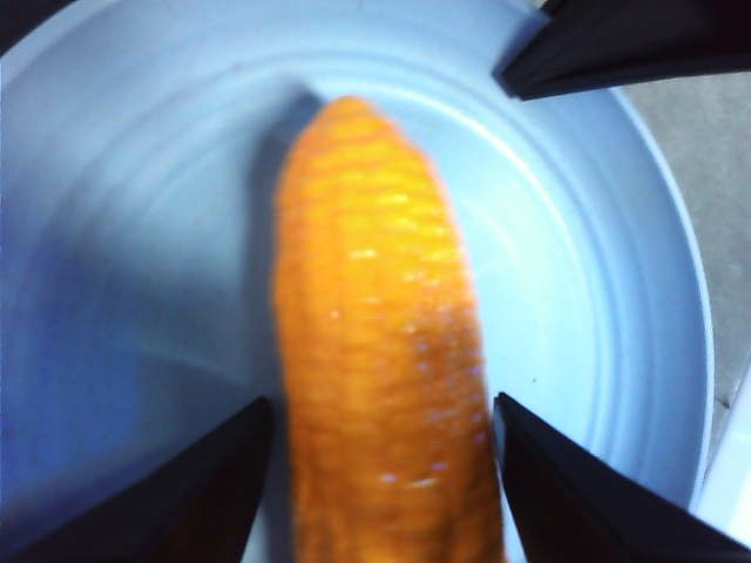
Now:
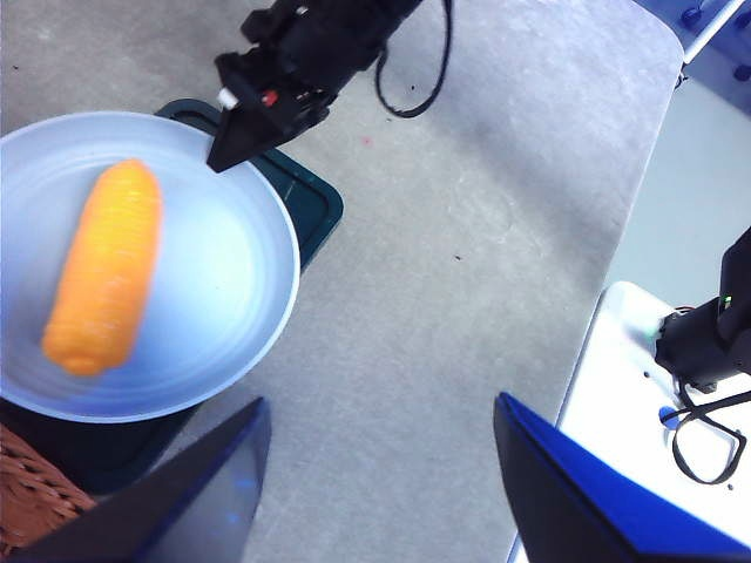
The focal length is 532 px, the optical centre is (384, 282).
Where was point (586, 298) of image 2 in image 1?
out of view
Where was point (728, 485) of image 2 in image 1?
out of view
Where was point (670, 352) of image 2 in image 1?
out of view
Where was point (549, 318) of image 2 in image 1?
out of view
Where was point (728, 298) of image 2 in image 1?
out of view
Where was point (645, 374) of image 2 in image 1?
out of view
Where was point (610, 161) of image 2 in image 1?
out of view
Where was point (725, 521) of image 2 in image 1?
out of view
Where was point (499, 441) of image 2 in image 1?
on the gripper
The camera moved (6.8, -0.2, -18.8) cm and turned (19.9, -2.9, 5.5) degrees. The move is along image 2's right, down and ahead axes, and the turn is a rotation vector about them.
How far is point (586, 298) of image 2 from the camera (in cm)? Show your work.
In image 1: out of view, so can't triangulate
Depth ≈ 48.0 cm
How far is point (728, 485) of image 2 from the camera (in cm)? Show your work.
In image 1: out of view, so can't triangulate
Depth ≈ 43.4 cm
